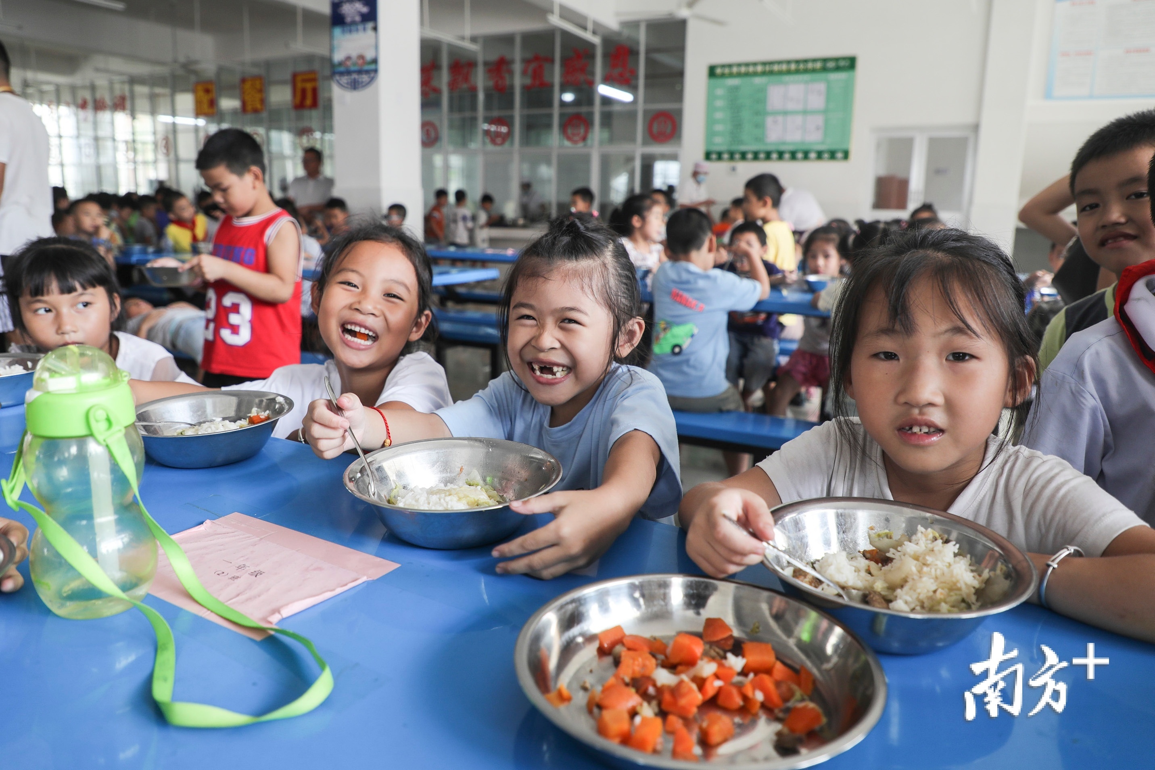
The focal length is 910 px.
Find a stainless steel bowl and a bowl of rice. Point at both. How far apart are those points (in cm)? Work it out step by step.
Stainless steel bowl: at (900, 518), depth ≈ 69.3 cm
Bowl of rice: at (899, 569), depth ≈ 63.4 cm
Offset in the image plane ≈ 3.5 cm
Depth offset = 69.3 - 63.4 = 5.9 cm
Distance = √(offset in the image plane² + depth offset²) = √(3.5² + 5.9²) = 6.9 cm
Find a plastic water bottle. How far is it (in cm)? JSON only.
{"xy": [83, 484], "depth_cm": 58.4}
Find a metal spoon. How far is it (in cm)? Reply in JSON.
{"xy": [791, 562], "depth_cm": 62.3}
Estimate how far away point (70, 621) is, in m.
0.600
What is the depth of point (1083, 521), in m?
0.698
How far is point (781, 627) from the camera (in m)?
0.582
